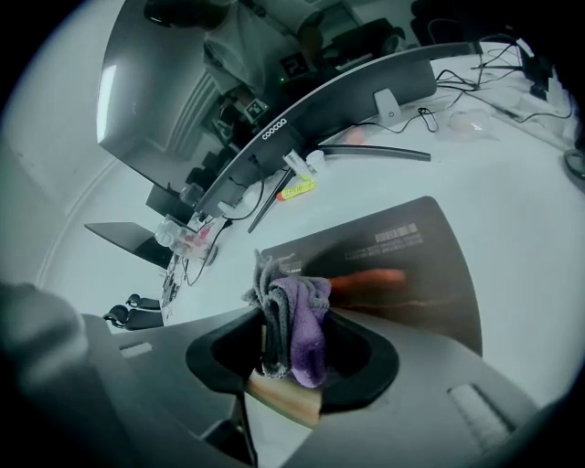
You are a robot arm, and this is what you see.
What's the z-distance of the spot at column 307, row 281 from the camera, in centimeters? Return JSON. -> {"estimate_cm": 10.9}
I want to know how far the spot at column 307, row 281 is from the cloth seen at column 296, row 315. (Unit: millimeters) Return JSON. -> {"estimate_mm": 29}
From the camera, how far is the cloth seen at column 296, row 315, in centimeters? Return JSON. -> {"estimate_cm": 8.9}
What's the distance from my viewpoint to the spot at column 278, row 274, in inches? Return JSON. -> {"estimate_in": 4.1}
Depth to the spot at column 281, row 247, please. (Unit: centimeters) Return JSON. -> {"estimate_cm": 20.2}
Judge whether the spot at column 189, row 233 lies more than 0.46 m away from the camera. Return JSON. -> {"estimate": false}
